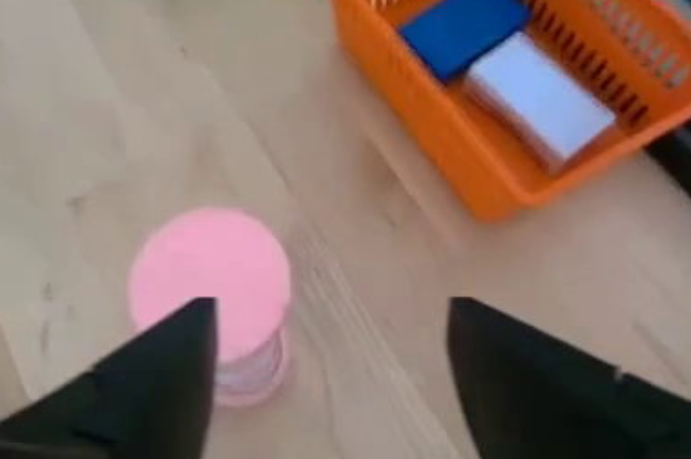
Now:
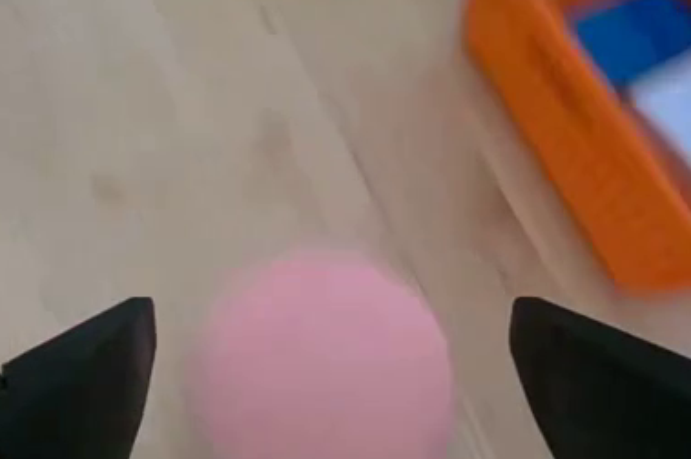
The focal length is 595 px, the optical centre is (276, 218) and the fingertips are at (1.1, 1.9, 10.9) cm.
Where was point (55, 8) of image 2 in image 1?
[17, 70]
